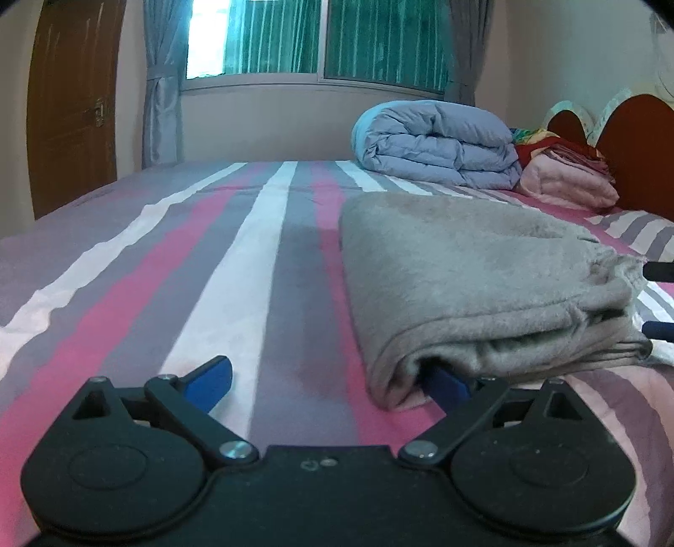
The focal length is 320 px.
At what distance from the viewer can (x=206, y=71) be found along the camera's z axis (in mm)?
1389

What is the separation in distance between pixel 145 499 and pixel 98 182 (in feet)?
6.766

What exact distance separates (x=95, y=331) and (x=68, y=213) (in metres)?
0.518

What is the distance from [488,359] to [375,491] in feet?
0.326

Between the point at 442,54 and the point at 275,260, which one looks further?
the point at 442,54

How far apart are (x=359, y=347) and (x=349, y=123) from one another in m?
1.654

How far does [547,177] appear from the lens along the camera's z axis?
818 millimetres

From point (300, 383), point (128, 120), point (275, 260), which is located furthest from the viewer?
point (128, 120)

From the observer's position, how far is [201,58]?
4.412 ft

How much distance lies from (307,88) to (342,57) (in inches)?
12.28

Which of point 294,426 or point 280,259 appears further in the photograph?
point 280,259

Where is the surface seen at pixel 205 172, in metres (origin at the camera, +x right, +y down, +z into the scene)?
(-0.387, -0.345, 0.869)

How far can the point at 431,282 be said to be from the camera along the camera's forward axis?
15.0 centimetres

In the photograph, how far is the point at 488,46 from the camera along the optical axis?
1.368 metres

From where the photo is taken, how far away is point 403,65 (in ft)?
4.938

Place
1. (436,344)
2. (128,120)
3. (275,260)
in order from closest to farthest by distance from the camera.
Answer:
(436,344), (275,260), (128,120)

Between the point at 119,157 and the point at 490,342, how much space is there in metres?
2.001

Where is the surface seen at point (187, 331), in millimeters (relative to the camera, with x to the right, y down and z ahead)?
(-90, 29, 181)

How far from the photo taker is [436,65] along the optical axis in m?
1.508

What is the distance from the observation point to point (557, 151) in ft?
2.583

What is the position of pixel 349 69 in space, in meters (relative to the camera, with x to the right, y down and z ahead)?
(0.102, -1.233, 1.491)

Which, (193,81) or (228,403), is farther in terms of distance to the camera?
(193,81)

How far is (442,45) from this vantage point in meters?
1.384
